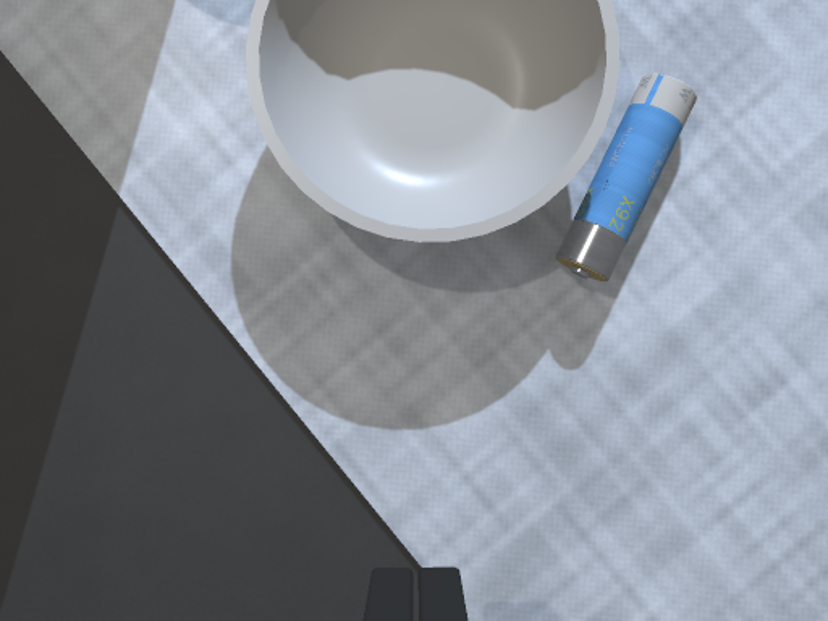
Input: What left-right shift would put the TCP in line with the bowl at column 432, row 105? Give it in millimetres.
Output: The TCP must translate sideways to align with the bowl, by 4 millimeters right.
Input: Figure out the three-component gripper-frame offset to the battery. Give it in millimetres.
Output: The hand-frame displacement from the fingertips to the battery is 50 millimeters right, 86 millimeters up and 42 millimeters forward.
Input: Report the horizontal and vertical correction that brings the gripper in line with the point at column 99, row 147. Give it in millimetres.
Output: To face the point at column 99, row 147 head-on, the hand should translate 84 millimeters left and 98 millimeters up.
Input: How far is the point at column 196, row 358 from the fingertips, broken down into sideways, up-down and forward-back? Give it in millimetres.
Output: The TCP reaches the point at column 196, row 358 after a tool-frame translation of 58 millimeters left, 42 millimeters up and 60 millimeters forward.
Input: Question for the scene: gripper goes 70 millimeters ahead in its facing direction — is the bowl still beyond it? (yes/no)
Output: No.
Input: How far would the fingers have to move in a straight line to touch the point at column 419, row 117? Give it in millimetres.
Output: Right now, the point at column 419, row 117 is 117 millimeters from the gripper tips.
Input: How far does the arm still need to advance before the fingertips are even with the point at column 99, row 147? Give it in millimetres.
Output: The approach depth from the fingertips to the point at column 99, row 147 is about 60 millimeters.
